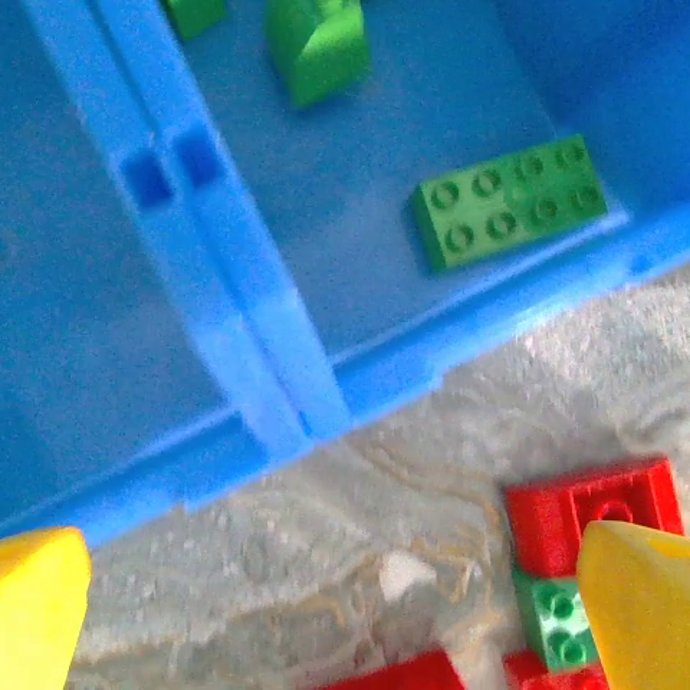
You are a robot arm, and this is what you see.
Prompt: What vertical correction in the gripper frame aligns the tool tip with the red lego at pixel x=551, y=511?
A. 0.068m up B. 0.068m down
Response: B

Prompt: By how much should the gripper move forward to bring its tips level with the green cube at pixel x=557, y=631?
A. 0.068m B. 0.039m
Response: A

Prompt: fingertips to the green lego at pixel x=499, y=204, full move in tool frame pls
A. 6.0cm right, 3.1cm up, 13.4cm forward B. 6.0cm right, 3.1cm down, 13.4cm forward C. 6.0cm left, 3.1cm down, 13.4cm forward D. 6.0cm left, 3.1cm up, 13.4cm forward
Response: A

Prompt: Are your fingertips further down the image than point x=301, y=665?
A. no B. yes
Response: A

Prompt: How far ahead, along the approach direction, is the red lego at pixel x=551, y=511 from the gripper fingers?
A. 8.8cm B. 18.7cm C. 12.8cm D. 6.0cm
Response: A

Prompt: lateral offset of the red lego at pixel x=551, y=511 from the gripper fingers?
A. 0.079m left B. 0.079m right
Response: B

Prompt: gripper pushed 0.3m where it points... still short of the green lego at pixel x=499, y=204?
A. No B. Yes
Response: A

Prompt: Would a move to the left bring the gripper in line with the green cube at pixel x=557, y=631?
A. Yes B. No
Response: B

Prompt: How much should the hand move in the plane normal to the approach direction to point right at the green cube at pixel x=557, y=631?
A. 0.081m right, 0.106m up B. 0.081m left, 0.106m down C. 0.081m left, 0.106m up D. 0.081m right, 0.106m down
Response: D

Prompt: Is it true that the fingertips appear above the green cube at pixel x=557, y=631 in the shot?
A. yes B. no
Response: A

